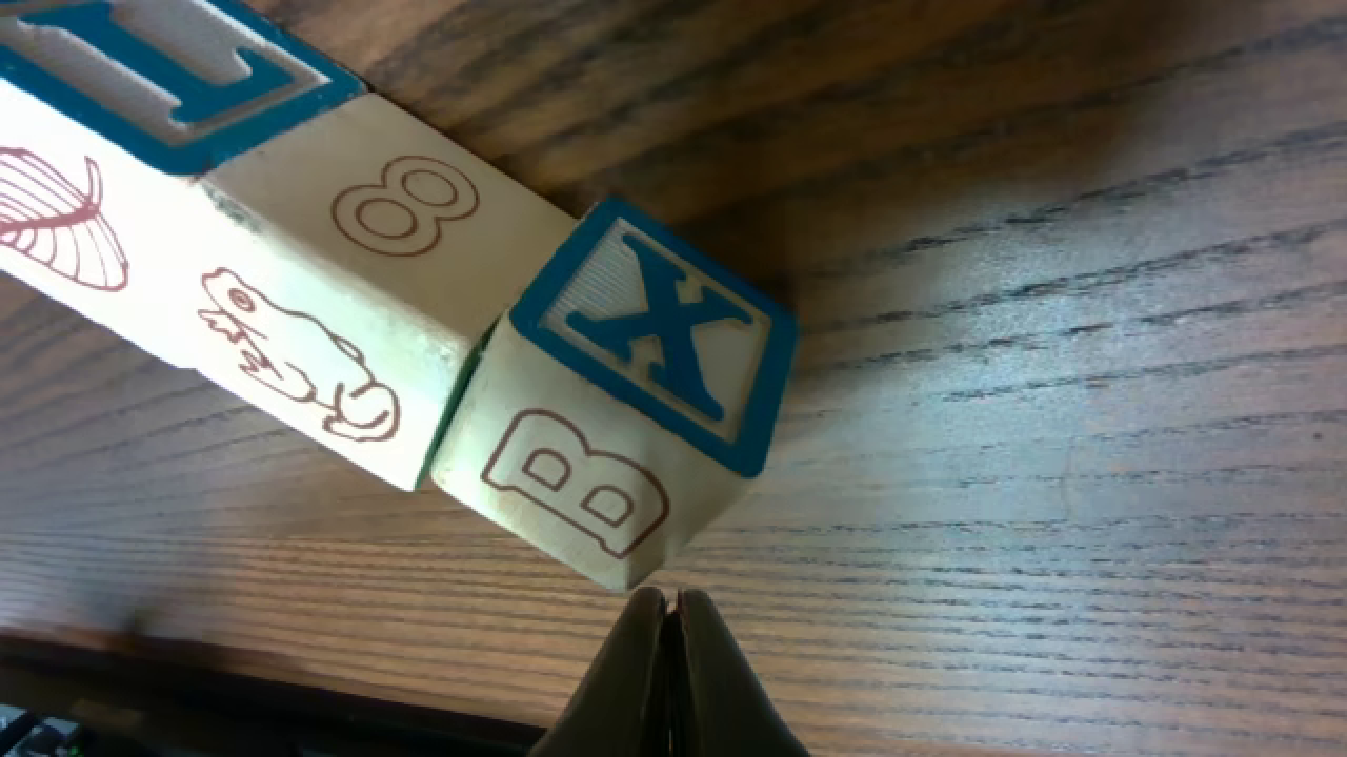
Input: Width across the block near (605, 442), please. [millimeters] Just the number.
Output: 30
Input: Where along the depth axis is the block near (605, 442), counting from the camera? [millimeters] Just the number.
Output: 71
